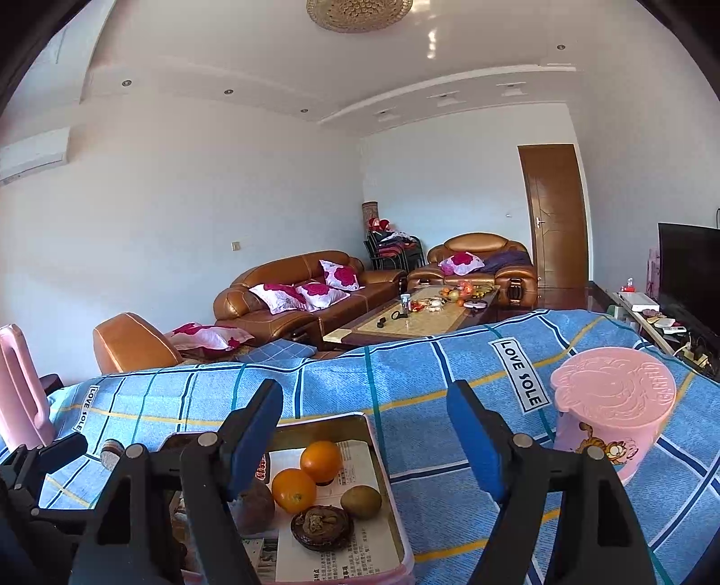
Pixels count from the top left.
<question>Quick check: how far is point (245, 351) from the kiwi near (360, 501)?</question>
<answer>Close to 1.44 metres.</answer>
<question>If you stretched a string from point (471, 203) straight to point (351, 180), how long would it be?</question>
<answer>1.91 metres or so.</answer>
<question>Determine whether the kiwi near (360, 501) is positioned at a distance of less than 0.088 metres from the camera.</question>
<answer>No</answer>
